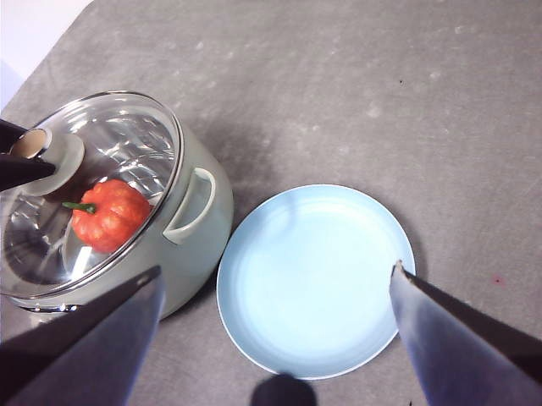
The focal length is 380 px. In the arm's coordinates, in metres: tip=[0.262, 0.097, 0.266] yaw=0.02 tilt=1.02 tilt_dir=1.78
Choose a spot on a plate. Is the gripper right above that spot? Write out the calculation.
Plate: at (314, 279)
Where the gripper would land: (356, 395)
Error right in the picture ≈ -0.031 m
Error up in the picture ≈ 0.108 m
Picture right, in the arm's axes = (cos(yaw), sin(yaw)) = (cos(0.02), sin(0.02)) = (1.000, 0.020)
Picture up, in the arm's axes = (-sin(yaw), cos(yaw)) = (-0.020, 1.000)
Move = error right · picture right + error up · picture up = -0.031 · (1.000, 0.020) + 0.108 · (-0.020, 1.000) = (-0.033, 0.107) m
Target = tip + move = (0.262, 0.097) + (-0.033, 0.107) = (0.229, 0.204) m
Length of the move = √((-0.033)² + 0.107²) = 0.112 m
Lined up (within 0.02 m)? 0.112 ≥ 0.02, so no
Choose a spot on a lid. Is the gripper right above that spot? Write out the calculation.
Lid: at (126, 144)
Where the gripper would land: (356, 395)
Error right in the picture ≈ -0.238 m
Error up in the picture ≈ 0.271 m
Picture right, in the arm's axes = (cos(yaw), sin(yaw)) = (cos(0.02), sin(0.02)) = (1.000, 0.020)
Picture up, in the arm's axes = (-sin(yaw), cos(yaw)) = (-0.020, 1.000)
Move = error right · picture right + error up · picture up = -0.238 · (1.000, 0.020) + 0.271 · (-0.020, 1.000) = (-0.243, 0.266) m
Target = tip + move = (0.262, 0.097) + (-0.243, 0.266) = (0.019, 0.363) m
Length of the move = √((-0.243)² + 0.266²) = 0.360 m
Lined up (within 0.02 m)? 0.360 ≥ 0.02, so no
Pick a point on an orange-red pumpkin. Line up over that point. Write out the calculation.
Orange-red pumpkin: at (110, 212)
Where the gripper would land: (356, 395)
Error right in the picture ≈ -0.223 m
Error up in the picture ≈ 0.162 m
Picture right, in the arm's axes = (cos(yaw), sin(yaw)) = (cos(0.02), sin(0.02)) = (1.000, 0.020)
Picture up, in the arm's axes = (-sin(yaw), cos(yaw)) = (-0.020, 1.000)
Move = error right · picture right + error up · picture up = -0.223 · (1.000, 0.020) + 0.162 · (-0.020, 1.000) = (-0.226, 0.158) m
Target = tip + move = (0.262, 0.097) + (-0.226, 0.158) = (0.036, 0.255) m
Length of the move = √((-0.226)² + 0.158²) = 0.276 m
Already lined up (within 0.02 m)? 0.276 ≥ 0.02, so no
